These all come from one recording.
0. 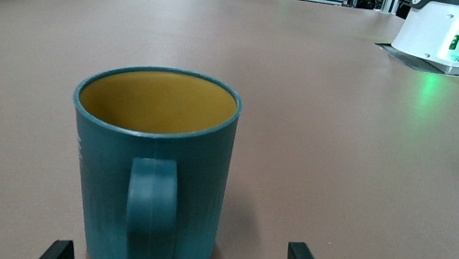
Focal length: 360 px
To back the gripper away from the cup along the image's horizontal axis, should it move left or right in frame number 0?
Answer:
right
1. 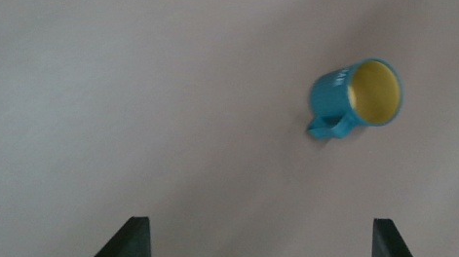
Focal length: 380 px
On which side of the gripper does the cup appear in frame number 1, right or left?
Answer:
right
